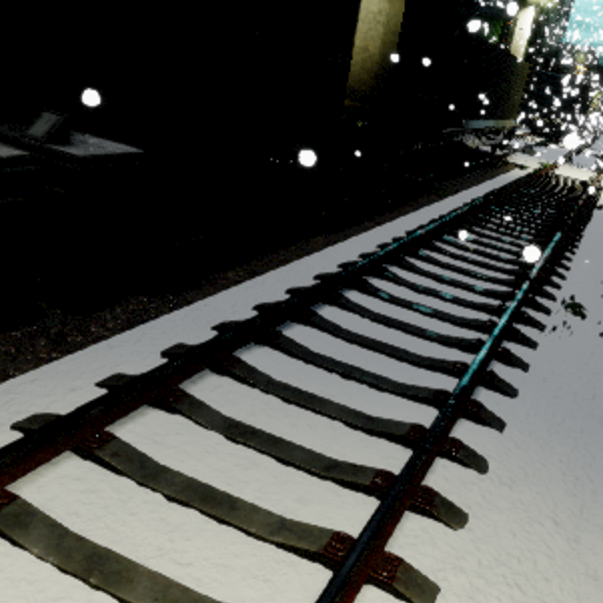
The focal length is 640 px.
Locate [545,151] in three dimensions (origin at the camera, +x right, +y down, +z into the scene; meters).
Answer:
(15.46, -9.44, 38.51)

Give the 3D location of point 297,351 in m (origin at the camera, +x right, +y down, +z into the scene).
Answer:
(0.01, 0.49, 6.30)

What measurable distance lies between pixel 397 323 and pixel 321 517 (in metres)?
3.61

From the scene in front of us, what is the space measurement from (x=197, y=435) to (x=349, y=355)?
2.17 m

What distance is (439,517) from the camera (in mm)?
4201

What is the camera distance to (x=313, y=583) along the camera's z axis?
11.9ft

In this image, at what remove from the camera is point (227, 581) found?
3613 mm

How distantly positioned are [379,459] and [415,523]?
2.51ft

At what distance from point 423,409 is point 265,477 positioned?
1.79 metres

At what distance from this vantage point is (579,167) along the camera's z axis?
107 ft

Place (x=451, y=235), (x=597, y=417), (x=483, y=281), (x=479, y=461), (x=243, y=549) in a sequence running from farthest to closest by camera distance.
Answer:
(x=451, y=235) > (x=483, y=281) > (x=597, y=417) > (x=479, y=461) > (x=243, y=549)

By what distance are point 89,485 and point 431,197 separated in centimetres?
1347

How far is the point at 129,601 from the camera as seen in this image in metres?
3.39

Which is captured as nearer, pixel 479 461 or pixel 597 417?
pixel 479 461

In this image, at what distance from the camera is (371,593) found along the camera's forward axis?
3.57 m

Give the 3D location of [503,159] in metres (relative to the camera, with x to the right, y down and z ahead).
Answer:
(9.17, -6.37, 27.76)

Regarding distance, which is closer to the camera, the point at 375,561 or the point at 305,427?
the point at 375,561

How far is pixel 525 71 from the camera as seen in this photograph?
88.2ft

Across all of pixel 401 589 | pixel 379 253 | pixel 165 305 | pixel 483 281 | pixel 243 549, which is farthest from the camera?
pixel 483 281

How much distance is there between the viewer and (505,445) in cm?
531

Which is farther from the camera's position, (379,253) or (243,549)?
(379,253)

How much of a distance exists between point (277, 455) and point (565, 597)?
2.17m

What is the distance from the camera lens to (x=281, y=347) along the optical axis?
6.31 m
